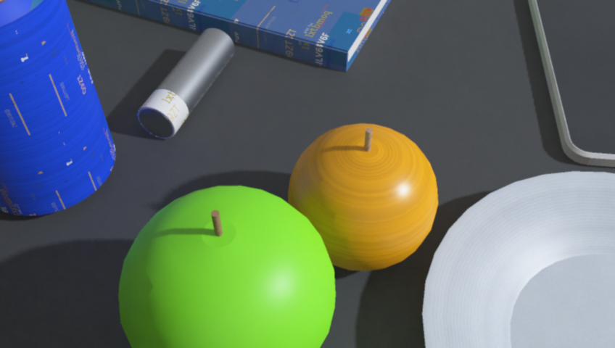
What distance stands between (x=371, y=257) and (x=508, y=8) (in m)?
0.234

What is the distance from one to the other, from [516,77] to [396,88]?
69 millimetres

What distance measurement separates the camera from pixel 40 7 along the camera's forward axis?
21.8 cm

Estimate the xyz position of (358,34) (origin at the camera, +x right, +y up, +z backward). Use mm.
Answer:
(29, 79, -350)

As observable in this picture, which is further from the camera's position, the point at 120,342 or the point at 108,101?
the point at 108,101

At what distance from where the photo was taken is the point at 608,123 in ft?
1.019

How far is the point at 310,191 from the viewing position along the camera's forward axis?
0.232 metres

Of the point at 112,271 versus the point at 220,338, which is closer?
the point at 220,338

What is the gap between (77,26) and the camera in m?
0.379

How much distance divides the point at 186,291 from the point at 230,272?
0.014m

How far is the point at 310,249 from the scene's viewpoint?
200 millimetres

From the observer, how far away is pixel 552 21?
369mm

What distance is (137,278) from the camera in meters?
0.192

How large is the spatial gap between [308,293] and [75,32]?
0.144 metres

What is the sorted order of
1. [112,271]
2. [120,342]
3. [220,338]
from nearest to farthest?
[220,338] → [120,342] → [112,271]

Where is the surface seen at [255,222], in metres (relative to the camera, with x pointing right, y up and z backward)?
(-0.016, -0.015, -0.196)

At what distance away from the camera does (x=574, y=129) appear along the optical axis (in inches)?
12.12

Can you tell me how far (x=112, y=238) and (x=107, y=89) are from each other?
0.338 ft

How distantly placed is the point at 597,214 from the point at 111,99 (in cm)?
24.9

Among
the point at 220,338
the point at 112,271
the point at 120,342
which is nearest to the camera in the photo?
the point at 220,338

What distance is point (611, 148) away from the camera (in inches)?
11.77

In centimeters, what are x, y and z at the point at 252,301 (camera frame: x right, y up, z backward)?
(-1.6, -3.8, -18.2)
